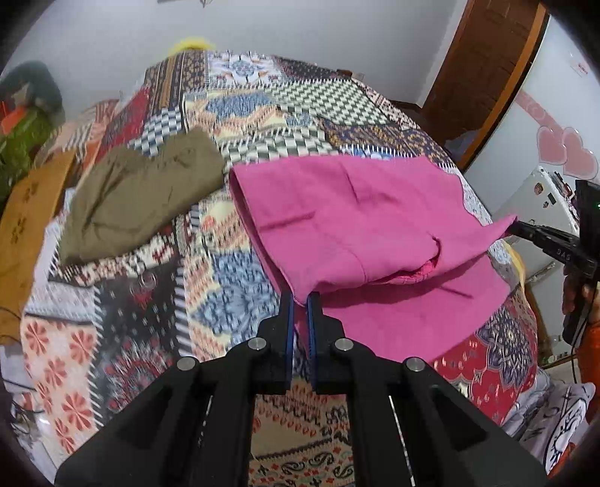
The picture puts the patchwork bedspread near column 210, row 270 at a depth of 18 centimetres.
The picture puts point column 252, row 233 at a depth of 20 centimetres.
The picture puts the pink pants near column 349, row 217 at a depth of 19 centimetres.
